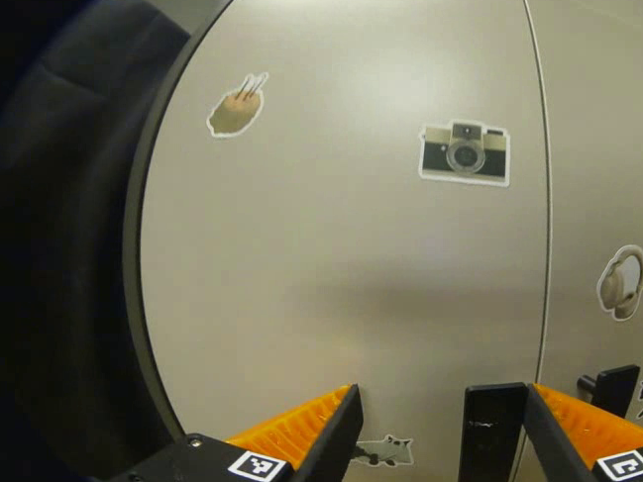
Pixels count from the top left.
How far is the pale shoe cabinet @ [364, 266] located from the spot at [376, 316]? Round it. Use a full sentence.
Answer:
In the real scene, the pale shoe cabinet @ [364, 266] and the spot at [376, 316] are separated by 3 cm, point to point.
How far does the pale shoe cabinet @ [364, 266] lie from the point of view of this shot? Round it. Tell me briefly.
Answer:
The depth of the pale shoe cabinet @ [364, 266] is 15 cm.
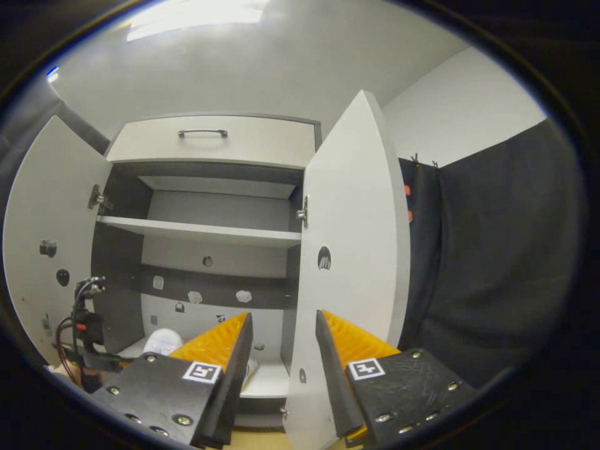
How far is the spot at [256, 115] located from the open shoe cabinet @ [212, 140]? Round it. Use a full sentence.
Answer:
In the real scene, the spot at [256, 115] and the open shoe cabinet @ [212, 140] are separated by 14 cm, point to point.
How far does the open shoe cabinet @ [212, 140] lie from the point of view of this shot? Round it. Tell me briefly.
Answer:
The depth of the open shoe cabinet @ [212, 140] is 36 cm.
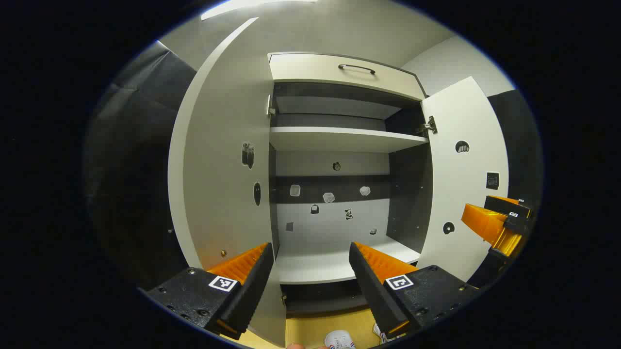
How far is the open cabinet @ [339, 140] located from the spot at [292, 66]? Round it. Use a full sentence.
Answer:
In the real scene, the open cabinet @ [339, 140] and the spot at [292, 66] are separated by 30 cm, point to point.
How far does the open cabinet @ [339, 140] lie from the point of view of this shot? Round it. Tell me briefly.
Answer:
The depth of the open cabinet @ [339, 140] is 45 cm.
